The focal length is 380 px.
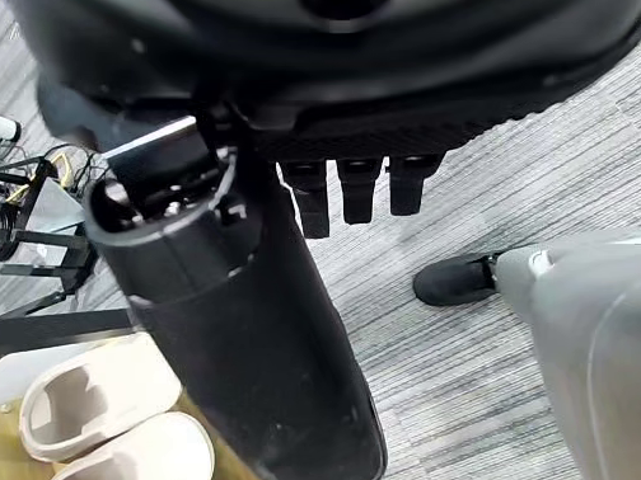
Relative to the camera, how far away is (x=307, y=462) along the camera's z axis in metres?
0.087

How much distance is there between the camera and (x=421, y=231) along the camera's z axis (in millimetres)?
608

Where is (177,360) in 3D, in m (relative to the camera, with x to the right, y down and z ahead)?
(-0.028, 0.024, 0.074)

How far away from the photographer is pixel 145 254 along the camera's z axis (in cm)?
5.9

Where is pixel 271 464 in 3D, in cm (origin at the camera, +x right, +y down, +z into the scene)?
(-1.1, 5.2, 8.6)

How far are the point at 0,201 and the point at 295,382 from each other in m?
1.152

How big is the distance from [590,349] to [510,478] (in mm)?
535

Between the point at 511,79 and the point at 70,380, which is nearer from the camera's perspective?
the point at 511,79

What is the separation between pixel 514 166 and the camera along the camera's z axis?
57.0 cm

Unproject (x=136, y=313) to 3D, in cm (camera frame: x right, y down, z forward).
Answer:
(-3.4, 1.4, 7.0)

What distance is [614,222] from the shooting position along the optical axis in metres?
0.526

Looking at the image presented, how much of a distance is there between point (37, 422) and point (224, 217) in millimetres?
471

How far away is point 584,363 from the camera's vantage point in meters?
0.136

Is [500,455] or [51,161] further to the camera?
[51,161]

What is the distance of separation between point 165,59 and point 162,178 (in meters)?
0.020

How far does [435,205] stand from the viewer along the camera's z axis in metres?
0.604

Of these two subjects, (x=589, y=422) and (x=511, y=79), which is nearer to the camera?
(x=511, y=79)

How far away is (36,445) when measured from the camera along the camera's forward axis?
0.376m

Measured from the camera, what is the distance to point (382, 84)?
50 millimetres

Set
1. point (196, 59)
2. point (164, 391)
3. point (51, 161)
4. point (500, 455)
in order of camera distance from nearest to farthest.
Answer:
1. point (196, 59)
2. point (164, 391)
3. point (500, 455)
4. point (51, 161)

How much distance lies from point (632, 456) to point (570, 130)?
56.0cm

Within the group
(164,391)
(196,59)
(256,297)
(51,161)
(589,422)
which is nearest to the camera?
(196,59)

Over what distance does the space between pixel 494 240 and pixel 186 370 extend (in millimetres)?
568
